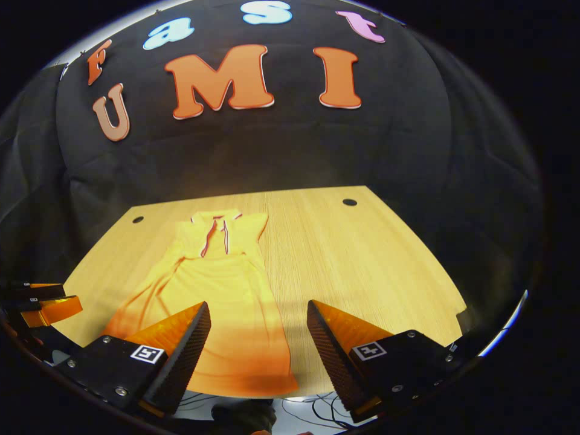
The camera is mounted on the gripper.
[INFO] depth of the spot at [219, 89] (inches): 18.0
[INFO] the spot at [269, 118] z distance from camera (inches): 22.1
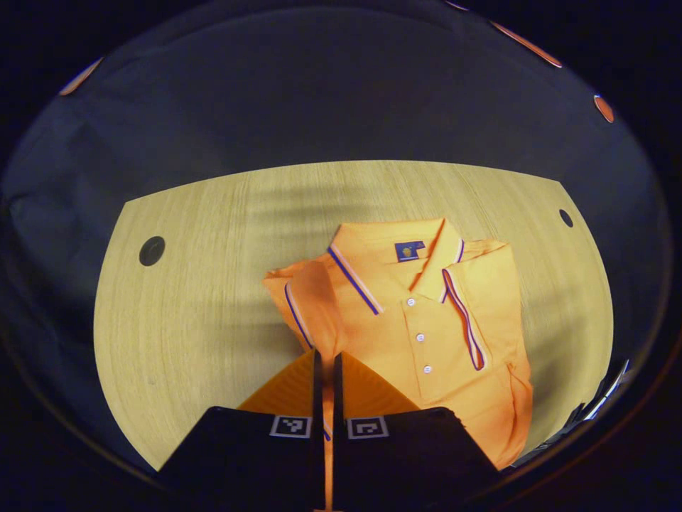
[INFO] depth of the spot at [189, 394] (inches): 7.7
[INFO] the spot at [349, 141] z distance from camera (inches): 13.2
